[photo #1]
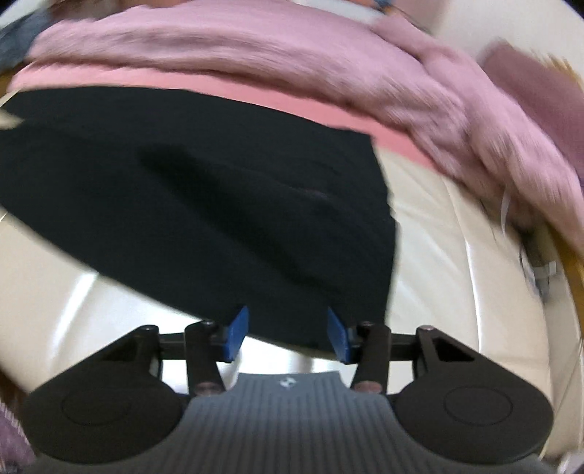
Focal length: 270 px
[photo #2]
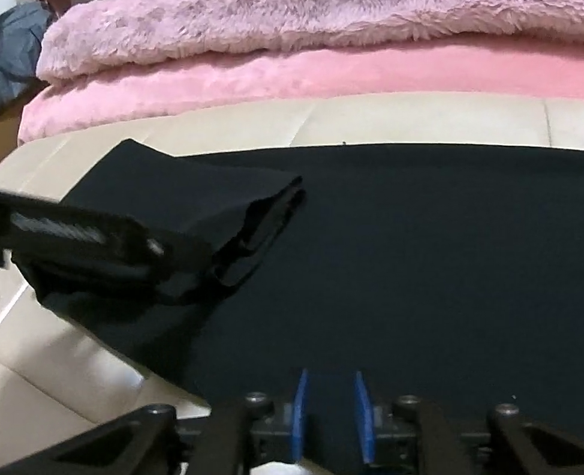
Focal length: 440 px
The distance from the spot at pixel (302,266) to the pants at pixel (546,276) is 0.127 meters.
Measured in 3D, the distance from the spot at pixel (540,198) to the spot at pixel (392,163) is 0.098 meters.
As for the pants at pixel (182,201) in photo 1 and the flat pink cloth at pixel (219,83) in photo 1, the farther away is the flat pink cloth.
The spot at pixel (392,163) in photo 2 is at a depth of 0.282 meters.
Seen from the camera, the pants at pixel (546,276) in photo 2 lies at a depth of 0.187 meters.
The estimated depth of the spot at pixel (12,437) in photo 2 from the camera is 0.235 meters.
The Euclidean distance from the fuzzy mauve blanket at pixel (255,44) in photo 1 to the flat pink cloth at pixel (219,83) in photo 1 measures 0.108 meters.
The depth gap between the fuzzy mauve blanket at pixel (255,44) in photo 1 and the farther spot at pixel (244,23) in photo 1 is 0.180 meters.
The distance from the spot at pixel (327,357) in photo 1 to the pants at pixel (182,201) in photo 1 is 0.193 meters.
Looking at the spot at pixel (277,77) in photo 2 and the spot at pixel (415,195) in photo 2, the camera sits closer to the spot at pixel (415,195) in photo 2.
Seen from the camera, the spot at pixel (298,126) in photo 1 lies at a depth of 0.384 meters.
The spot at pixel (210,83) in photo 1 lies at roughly 0.429 meters from the camera.
